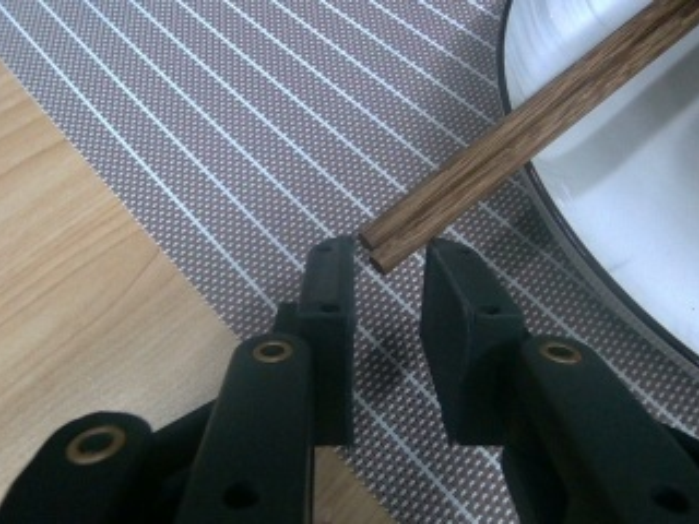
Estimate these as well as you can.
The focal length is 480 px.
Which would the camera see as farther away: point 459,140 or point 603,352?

Point 459,140.

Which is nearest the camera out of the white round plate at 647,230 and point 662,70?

The white round plate at 647,230.

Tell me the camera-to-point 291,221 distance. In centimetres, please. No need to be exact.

14 cm.

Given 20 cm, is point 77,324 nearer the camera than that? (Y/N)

Y.

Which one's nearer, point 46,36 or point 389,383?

Point 389,383.

